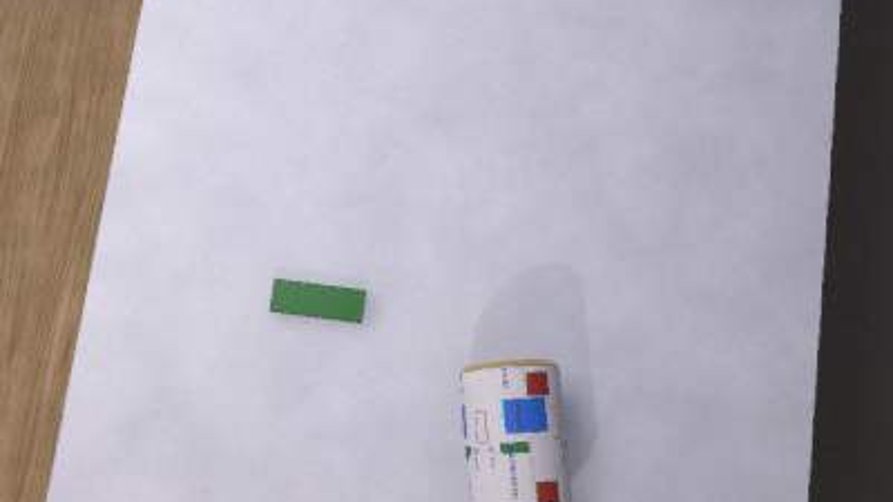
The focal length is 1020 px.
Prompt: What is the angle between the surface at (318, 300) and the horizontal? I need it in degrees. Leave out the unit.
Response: 0

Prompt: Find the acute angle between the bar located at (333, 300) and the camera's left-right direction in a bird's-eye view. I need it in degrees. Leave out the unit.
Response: 6

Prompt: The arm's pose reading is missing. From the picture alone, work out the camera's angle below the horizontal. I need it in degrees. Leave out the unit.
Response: 76

